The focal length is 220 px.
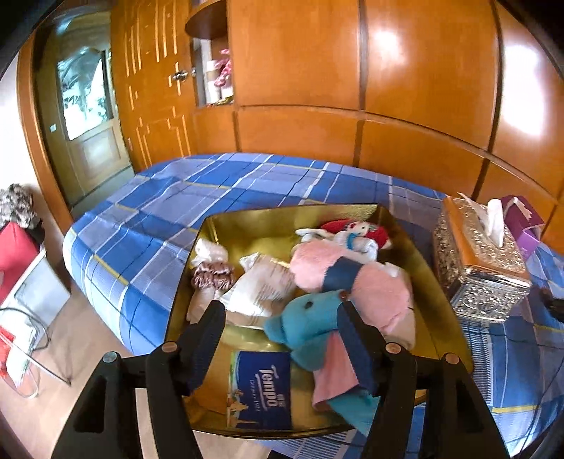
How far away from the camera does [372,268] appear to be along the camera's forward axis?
0.187m

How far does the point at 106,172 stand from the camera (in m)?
2.304

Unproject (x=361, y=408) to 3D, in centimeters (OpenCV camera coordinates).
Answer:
(5.4, 10.7, 10.7)

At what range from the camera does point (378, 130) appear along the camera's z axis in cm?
46.0

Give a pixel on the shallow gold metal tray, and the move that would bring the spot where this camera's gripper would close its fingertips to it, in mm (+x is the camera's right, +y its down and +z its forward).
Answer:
(275, 217), offset (-6, -77, 187)

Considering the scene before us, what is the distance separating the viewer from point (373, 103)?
419 millimetres

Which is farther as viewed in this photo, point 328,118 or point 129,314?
point 328,118

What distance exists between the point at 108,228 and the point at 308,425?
529 mm

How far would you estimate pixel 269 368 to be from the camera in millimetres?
161

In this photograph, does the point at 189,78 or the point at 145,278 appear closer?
the point at 145,278

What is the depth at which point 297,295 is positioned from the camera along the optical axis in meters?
0.246

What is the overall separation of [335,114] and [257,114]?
0.767 feet

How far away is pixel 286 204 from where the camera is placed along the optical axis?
0.407 meters

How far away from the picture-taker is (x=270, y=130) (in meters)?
0.586

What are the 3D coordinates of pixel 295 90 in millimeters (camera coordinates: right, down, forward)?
(42, -422, 475)

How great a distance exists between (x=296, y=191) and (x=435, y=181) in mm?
403

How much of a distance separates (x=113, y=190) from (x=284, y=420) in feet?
10.931

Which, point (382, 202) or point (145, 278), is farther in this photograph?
point (382, 202)
